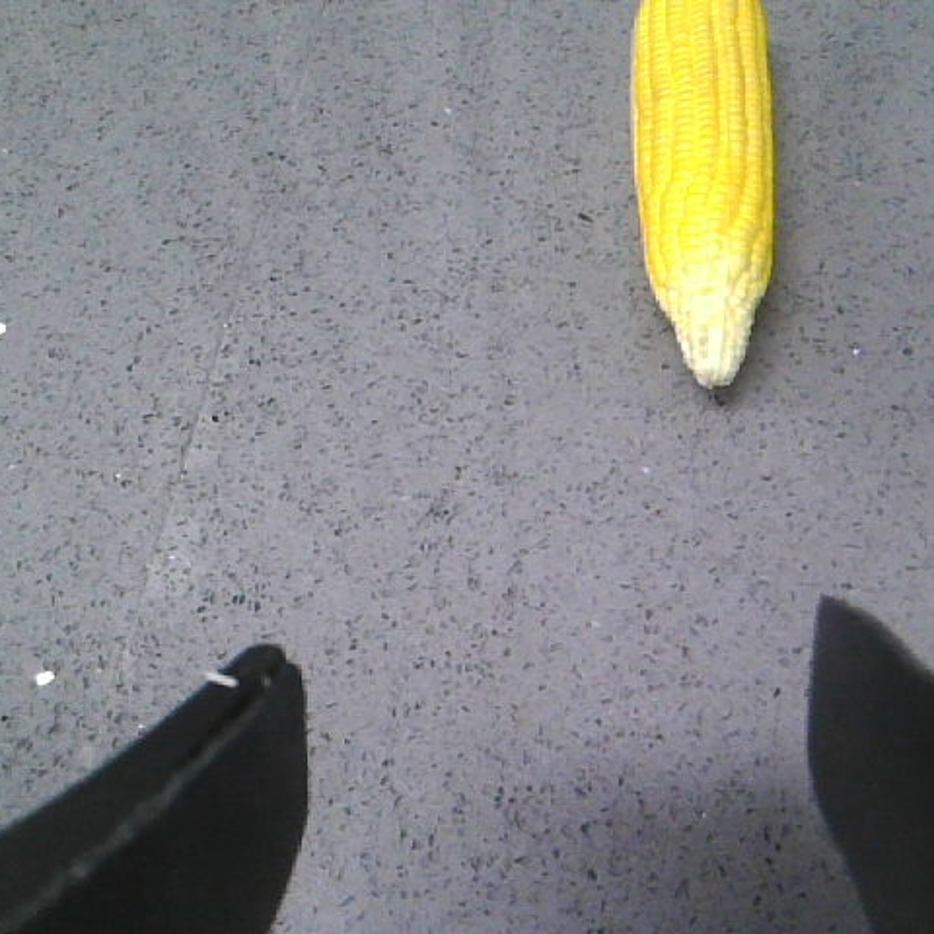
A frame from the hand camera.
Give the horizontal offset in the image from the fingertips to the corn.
Right: 4.8 centimeters.
